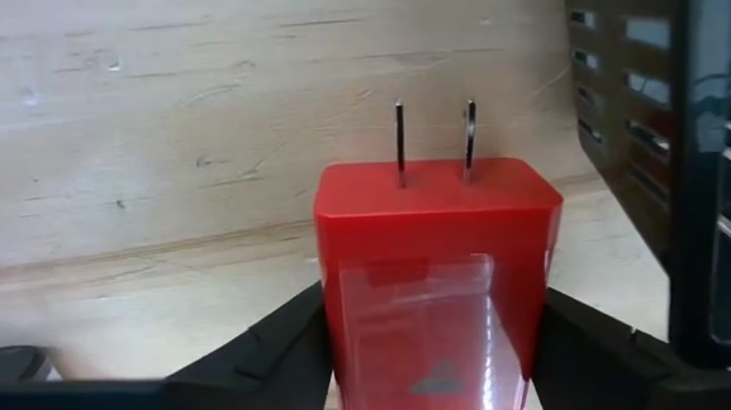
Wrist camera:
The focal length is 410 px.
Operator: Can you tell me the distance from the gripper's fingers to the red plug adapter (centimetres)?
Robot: Around 3.1 cm
